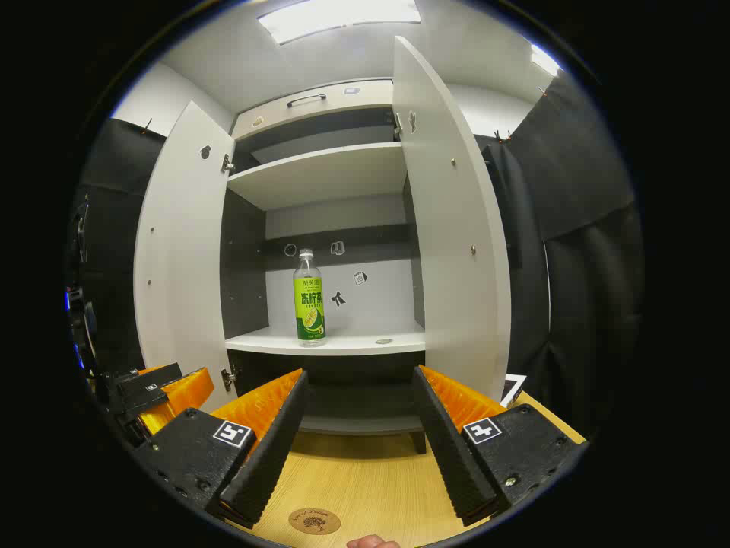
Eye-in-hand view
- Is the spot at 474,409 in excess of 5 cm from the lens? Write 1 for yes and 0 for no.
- 1
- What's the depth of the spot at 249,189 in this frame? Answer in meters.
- Approximately 0.602 m.
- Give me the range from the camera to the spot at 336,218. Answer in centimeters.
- Close to 80.3 cm.
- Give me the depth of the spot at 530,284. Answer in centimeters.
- Approximately 92.3 cm.
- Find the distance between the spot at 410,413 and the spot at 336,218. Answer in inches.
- Around 28.6 in, point to point.
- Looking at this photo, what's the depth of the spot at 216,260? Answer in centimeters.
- Estimated at 51.2 cm.
